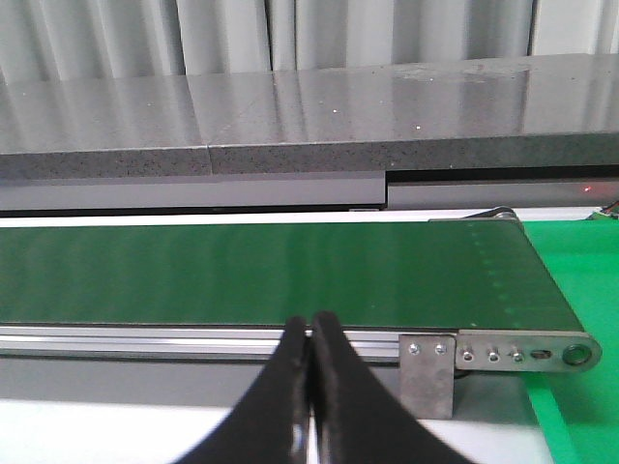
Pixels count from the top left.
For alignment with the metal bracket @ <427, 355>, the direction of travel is right.
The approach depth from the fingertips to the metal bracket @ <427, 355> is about 14.2 cm.
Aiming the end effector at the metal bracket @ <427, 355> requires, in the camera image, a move down.
